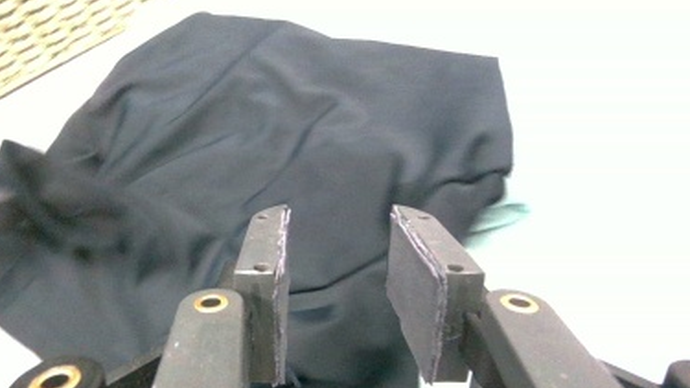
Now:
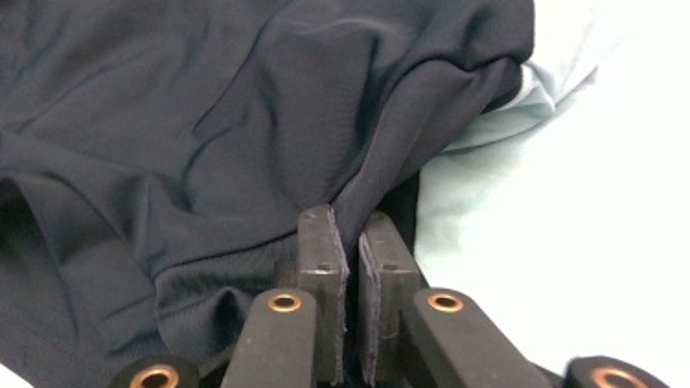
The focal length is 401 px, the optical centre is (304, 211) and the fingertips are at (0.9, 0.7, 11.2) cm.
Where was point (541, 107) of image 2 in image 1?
[520, 206]
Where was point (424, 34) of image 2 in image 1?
[436, 152]
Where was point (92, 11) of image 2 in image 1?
[172, 118]
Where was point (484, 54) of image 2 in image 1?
[479, 170]
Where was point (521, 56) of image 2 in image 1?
[504, 171]
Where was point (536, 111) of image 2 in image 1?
[518, 207]
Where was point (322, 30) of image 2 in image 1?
[356, 139]
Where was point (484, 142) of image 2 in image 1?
[484, 229]
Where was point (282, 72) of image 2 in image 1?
[321, 171]
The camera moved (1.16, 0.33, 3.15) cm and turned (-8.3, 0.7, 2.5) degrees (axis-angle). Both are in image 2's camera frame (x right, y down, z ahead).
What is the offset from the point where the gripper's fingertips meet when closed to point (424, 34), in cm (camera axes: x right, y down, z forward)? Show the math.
Same point in image 1: (436, 152)
Lens distortion: small
Without the rotation = (436, 152) rotated by (8.3, -0.7, -2.5) degrees = (431, 85)
Parallax in y = 85 - 34 = 51 px
Pixels from centre = 85 - 211 = -126 px
Depth = (focal length * move down - pixels from centre * move ahead) / parallax = (401 * 0.33 - (-126) * 3.15) / 51 = (132.33 - (-396.9)) / 51 = 529.23 / 51 = 10.4 cm
Right of the camera = (x - centre x) * depth / focal length = (424 - 304) * 10.4 / 401 = 3.1 cm
Down from the camera = (y - centre y) * depth / focal length = (34 - 211) * 10.4 / 401 = -4.6 cm
Offset = (right, down, depth) - fingertips = (3.1, -4.6, 10.4) - (0.9, 0.7, 11.2) = (2.2, -5.3, -0.8) cm
Would closing now pinch that exact spot? no
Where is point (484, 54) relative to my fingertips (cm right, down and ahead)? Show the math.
Same point in image 1: (479, 170)
Lens distortion: small
Without the rotation = (479, 170) rotated by (8.3, -0.7, -2.5) degrees = (475, 103)
Parallax in y = 103 - 54 = 49 px
Pixels from centre = 103 - 211 = -108 px
Depth = (focal length * move down - pixels from centre * move ahead) / parallax = (401 * 0.33 - (-108) * 3.15) / 49 = (132.33 - (-340.2)) / 49 = 472.53 / 49 = 9.6 cm
Right of the camera = (x - centre x) * depth / focal length = (484 - 304) * 9.6 / 401 = 4.3 cm
Down from the camera = (y - centre y) * depth / focal length = (54 - 211) * 9.6 / 401 = -3.8 cm
Offset = (right, down, depth) - fingertips = (4.3, -3.8, 9.6) - (0.9, 0.7, 11.2) = (3.4, -4.5, -1.6) cm
Would closing now pinch that exact spot? no
